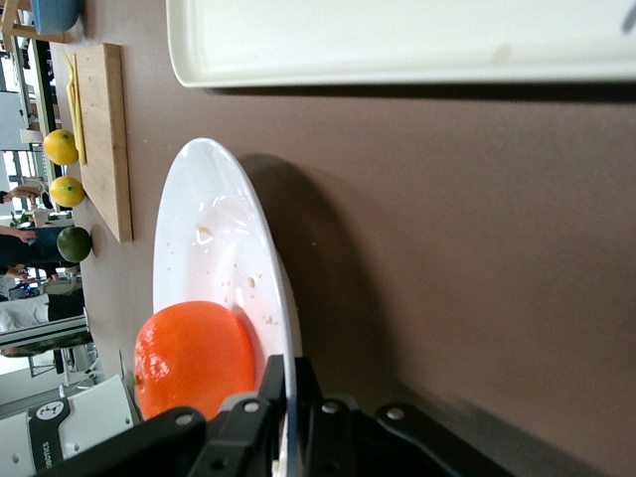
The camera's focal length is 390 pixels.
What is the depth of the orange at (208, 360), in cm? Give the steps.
Real span ≈ 6.0 cm
Edges: (134, 360), (254, 360)
Apparent span = 254 - 134 = 120 px
Distance from the camera = focal length * real span / apparent span = 390 * 6.0 / 120 = 19.5 cm
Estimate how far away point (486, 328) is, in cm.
11.6
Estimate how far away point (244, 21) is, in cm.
19.7
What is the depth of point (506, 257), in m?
0.11
